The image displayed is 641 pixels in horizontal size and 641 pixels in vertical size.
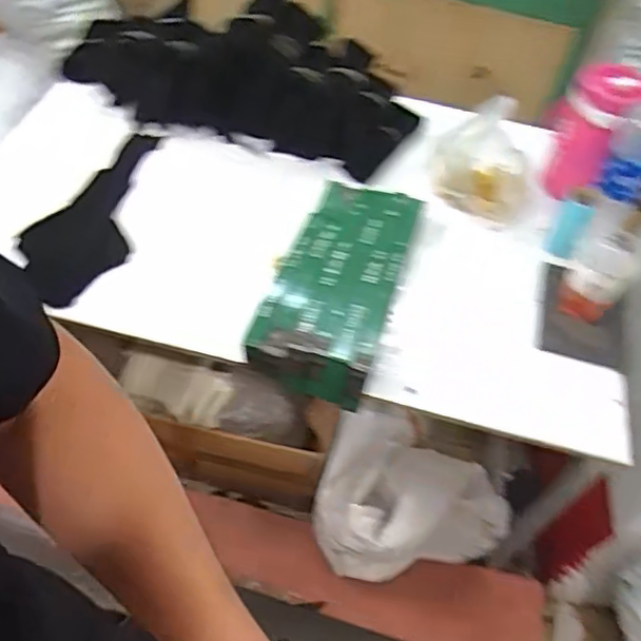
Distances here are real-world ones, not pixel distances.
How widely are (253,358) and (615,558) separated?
884mm

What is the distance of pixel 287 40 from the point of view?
1.305 m

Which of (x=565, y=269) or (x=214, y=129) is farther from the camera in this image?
(x=214, y=129)

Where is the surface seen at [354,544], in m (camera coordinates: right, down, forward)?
(0.069, 0.450, 1.283)

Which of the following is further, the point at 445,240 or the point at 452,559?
the point at 452,559

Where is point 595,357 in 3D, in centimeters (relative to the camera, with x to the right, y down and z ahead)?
(45.7, 6.2, 106.3)

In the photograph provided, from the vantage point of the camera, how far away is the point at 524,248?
1202 mm

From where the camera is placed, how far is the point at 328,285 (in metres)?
1.046

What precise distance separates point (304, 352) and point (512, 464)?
100.9 cm

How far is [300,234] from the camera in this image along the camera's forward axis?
1.124m

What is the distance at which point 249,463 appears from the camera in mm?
1488

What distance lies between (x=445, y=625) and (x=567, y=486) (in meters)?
0.527

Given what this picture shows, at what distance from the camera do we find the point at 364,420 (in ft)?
5.120

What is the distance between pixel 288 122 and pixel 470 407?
2.391ft

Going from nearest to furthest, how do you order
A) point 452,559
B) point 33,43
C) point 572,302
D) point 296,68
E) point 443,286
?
point 572,302, point 443,286, point 296,68, point 452,559, point 33,43

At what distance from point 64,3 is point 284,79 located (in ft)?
3.277

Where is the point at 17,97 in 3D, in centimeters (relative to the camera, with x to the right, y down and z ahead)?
(-104.1, -76.6, 219.1)

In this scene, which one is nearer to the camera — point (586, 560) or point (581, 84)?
point (581, 84)

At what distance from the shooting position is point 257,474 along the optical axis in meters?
1.531

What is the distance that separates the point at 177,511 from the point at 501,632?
4.215ft

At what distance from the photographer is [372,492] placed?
1412 millimetres

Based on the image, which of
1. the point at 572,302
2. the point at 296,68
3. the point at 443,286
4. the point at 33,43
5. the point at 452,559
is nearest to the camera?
the point at 572,302

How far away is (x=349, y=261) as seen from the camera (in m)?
1.080
